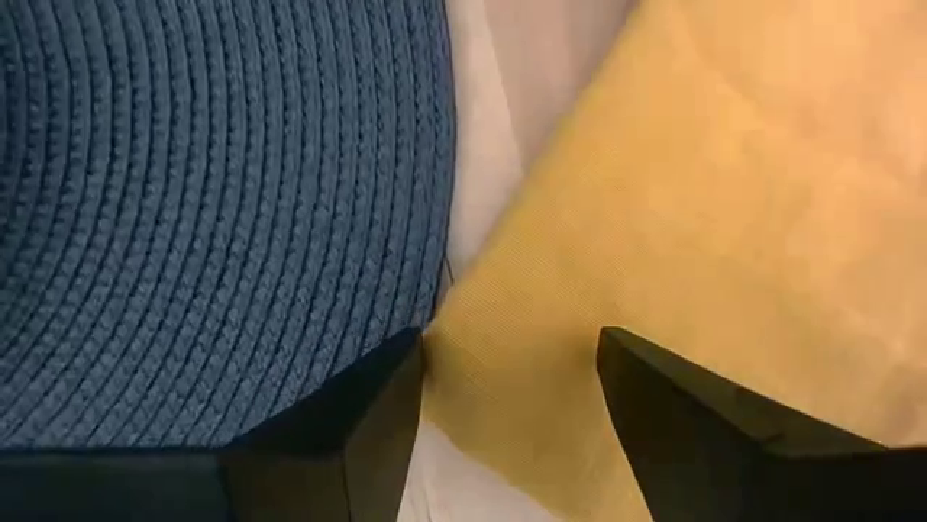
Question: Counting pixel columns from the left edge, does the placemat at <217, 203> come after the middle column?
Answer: no

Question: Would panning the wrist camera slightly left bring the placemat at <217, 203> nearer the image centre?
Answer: yes

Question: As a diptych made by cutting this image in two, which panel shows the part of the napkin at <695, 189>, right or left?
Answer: right

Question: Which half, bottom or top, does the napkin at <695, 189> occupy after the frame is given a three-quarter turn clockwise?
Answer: top

